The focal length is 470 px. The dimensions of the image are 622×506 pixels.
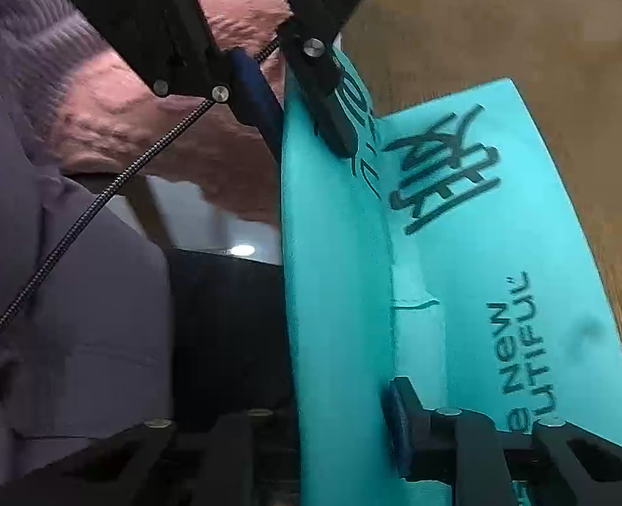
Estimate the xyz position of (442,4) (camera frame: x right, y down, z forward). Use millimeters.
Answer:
(115, -230, 381)

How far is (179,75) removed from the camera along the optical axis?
169 mm

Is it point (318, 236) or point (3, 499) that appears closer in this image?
point (3, 499)

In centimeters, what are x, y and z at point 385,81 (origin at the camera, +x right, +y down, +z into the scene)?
(4.9, -11.6, 30.2)

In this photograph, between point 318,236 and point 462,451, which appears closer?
point 462,451

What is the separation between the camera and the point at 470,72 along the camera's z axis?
12.33 inches

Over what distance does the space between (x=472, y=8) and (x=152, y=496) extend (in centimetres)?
44.6

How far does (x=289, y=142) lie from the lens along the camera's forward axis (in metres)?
0.166

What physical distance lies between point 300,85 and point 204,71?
0.122 feet

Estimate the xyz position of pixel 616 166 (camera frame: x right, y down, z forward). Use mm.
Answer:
(198, -60, 260)

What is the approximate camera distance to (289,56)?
157mm

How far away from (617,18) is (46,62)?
2.164ft

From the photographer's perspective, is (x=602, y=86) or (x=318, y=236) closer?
(x=318, y=236)

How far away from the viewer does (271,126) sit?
179 millimetres

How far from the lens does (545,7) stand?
0.395 metres

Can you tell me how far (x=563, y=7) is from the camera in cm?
40.1

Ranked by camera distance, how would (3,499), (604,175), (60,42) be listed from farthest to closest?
(60,42) → (604,175) → (3,499)

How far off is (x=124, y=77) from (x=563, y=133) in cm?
48.1

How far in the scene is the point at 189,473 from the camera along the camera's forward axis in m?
0.080

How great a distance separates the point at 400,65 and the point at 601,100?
0.160 metres

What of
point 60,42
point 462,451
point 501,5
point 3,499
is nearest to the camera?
point 3,499

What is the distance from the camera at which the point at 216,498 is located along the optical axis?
6.3cm

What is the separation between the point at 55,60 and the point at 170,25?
0.441 metres
